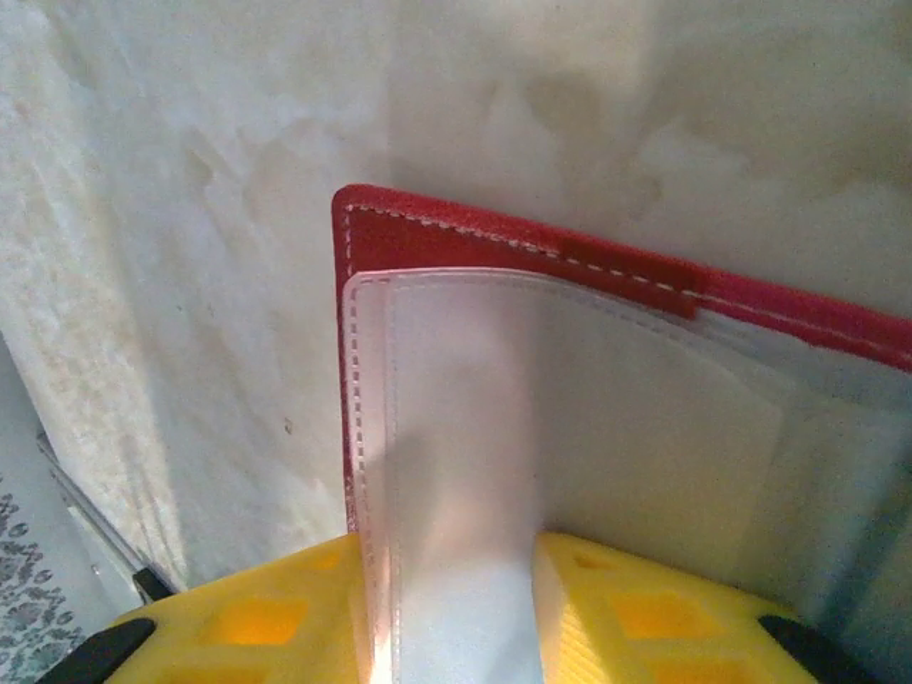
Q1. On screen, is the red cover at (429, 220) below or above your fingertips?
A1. above

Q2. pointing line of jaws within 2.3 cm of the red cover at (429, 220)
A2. nope

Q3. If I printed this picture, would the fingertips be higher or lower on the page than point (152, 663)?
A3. higher

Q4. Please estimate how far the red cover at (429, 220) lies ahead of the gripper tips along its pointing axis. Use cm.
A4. 1.5

